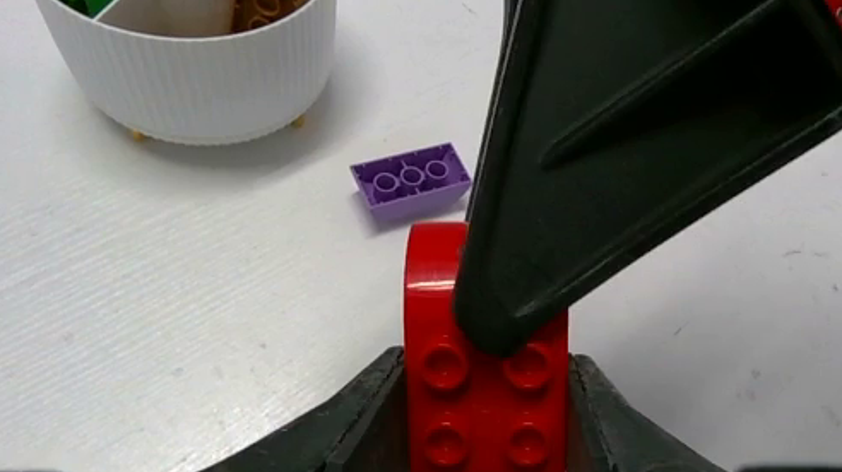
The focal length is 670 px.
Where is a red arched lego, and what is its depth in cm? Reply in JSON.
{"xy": [486, 414], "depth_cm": 13.1}
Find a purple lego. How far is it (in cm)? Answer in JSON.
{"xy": [411, 183], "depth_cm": 38.5}
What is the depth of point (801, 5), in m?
0.110
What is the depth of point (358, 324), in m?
0.360
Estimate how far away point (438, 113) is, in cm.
44.4
